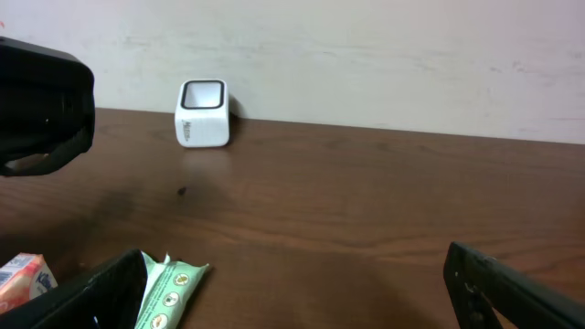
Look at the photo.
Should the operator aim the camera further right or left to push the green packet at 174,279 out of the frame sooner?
Right.

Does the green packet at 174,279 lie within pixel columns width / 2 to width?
No.

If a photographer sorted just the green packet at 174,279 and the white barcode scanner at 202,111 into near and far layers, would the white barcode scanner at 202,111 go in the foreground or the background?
The background.

